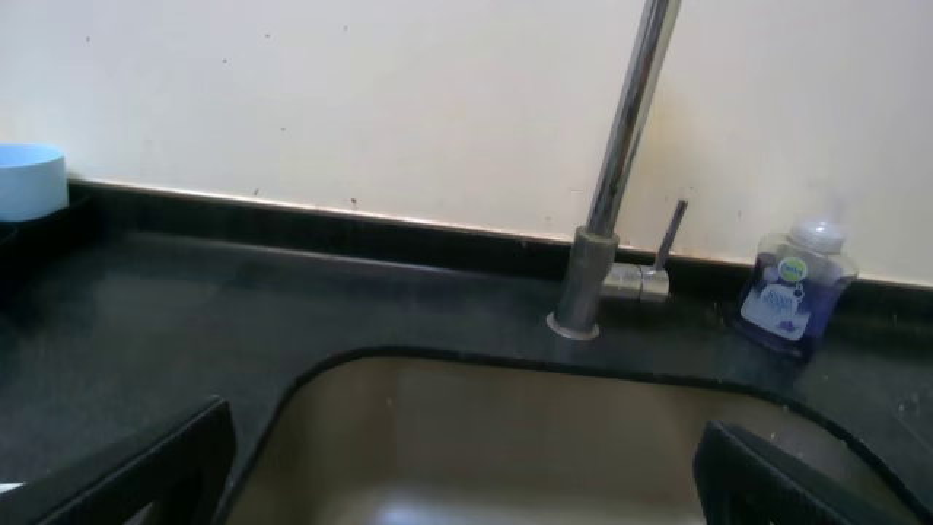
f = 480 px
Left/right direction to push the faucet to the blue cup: left.
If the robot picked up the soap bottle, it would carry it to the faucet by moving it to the left in the frame.
